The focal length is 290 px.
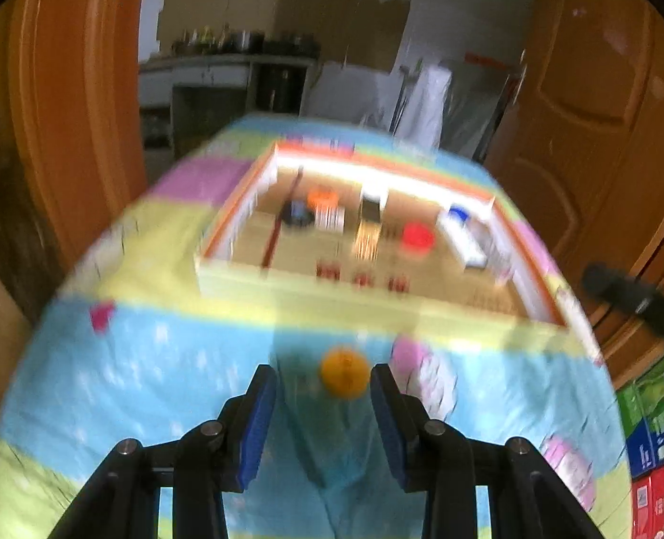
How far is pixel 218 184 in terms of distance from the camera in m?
0.298

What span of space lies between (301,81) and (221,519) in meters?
1.838

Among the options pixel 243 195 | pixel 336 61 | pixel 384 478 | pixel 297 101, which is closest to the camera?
pixel 384 478

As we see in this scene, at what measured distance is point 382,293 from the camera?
21.8cm

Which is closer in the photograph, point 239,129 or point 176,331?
point 176,331

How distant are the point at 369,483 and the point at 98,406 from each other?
0.515ft

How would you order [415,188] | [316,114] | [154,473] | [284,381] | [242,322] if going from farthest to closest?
1. [316,114]
2. [415,188]
3. [242,322]
4. [284,381]
5. [154,473]

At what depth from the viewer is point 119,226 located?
220 millimetres

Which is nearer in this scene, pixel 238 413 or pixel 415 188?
pixel 238 413

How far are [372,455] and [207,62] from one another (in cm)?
184.4

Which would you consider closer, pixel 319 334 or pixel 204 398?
pixel 204 398

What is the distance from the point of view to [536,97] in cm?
68.4

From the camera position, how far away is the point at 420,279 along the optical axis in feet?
0.778

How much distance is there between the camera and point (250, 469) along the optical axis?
67 millimetres

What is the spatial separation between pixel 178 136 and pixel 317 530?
2070mm

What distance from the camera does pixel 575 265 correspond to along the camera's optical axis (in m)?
0.518

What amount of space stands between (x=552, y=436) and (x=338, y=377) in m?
0.177

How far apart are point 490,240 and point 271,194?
232 millimetres

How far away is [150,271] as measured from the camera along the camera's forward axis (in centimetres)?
19.2

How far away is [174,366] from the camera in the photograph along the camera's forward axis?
146 mm

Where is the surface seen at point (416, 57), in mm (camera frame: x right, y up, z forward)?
(610, 1540, 1631)

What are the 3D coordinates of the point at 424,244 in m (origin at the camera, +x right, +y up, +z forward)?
(0.084, 0.024, 0.257)

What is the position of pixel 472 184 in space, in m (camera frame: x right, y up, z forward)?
(0.255, 0.160, 0.477)
